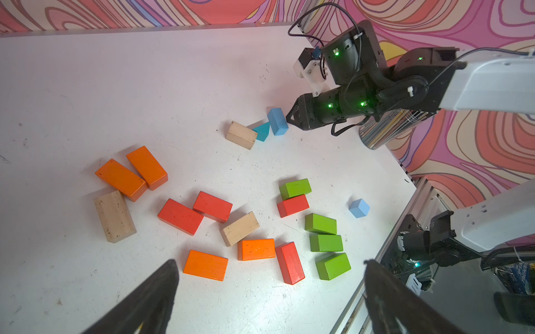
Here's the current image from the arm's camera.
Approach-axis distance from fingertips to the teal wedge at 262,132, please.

33.7 centimeters

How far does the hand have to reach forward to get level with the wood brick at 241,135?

30.9 centimeters

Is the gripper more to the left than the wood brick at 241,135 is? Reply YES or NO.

NO

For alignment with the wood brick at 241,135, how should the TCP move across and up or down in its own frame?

5.6 centimeters to the left and 3.8 centimeters down

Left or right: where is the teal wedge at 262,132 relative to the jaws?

Left

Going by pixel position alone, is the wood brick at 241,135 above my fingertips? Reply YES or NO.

YES

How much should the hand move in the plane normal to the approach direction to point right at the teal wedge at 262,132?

1.4 centimeters to the left and 4.0 centimeters down

